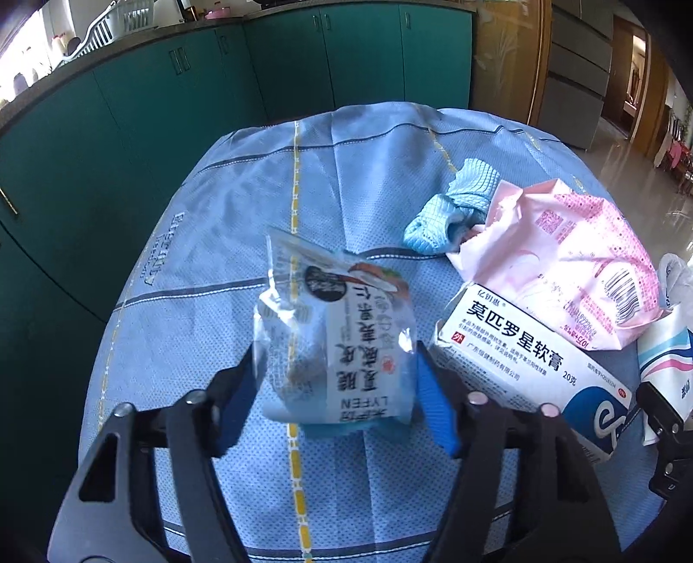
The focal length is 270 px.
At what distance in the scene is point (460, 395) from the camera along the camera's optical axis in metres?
0.074

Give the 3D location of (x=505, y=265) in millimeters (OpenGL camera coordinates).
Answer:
(87, 7, -117)

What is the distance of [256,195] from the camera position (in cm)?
22.5

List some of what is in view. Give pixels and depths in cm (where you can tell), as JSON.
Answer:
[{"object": "clear-and-white snack wrapper", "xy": [334, 342]}, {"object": "blue cloth", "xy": [454, 212], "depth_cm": 14.3}, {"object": "pink wrapper", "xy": [563, 264], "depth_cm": 9.8}, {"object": "white ointment box", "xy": [528, 364], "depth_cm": 9.4}, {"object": "blue tablecloth", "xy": [242, 207], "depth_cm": 21.7}]

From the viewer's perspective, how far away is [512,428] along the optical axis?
0.197 ft

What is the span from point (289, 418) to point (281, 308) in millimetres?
41

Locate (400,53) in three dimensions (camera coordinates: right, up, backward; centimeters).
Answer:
(35.5, 122.8, -103.4)

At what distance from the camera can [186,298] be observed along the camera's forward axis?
0.553 ft

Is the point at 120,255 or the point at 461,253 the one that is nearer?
the point at 461,253

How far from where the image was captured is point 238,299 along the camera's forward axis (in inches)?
6.40

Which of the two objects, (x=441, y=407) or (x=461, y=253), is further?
(x=461, y=253)

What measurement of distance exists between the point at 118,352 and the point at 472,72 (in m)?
1.851

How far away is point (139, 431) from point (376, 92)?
167.4 centimetres

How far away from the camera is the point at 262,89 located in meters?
1.231

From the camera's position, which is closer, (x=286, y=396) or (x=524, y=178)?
(x=286, y=396)

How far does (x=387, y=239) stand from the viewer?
168 millimetres

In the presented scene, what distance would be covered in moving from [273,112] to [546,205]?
66.15 inches

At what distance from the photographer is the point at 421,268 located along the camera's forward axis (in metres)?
0.159
